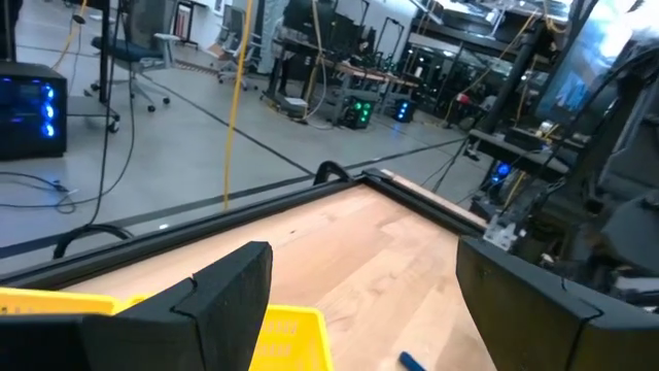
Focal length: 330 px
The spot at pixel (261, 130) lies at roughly 143.0 inches from the camera.
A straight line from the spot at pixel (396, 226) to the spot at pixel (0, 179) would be 82.4 inches long.
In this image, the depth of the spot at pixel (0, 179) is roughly 66.0 inches.
